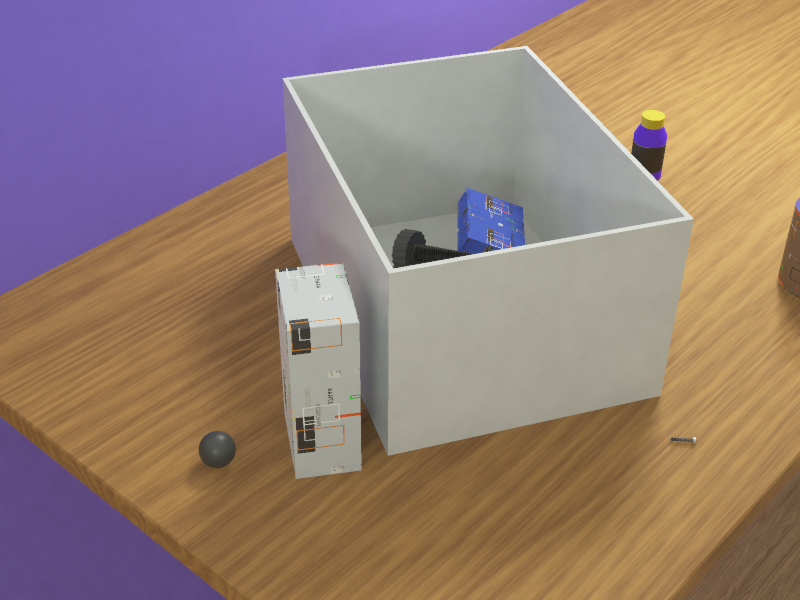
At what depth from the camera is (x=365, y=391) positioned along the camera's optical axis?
1.21 metres

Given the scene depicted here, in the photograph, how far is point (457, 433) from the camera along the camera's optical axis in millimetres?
1173

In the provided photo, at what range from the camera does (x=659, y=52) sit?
1915 mm

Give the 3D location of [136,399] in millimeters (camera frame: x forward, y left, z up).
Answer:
(1223, 274, -103)

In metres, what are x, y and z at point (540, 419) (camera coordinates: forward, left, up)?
(1.199, -0.143, -0.122)

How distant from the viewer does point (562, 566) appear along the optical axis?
3.444ft

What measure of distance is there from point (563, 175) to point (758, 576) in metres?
1.03

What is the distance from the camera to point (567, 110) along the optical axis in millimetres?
1318

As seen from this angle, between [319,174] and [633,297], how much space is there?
0.35 m

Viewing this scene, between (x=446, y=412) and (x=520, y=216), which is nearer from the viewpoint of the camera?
(x=446, y=412)

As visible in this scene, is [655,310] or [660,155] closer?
[655,310]

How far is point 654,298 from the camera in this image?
1.15 metres

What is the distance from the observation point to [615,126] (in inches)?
67.36

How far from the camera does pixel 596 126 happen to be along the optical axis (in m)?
1.25

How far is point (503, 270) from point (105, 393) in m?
0.45

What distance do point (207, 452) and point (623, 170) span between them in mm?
507

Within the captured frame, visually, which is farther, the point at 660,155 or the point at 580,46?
the point at 580,46

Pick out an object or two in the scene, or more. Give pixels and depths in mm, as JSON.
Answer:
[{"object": "ball", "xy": [217, 449], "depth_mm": 1122}]
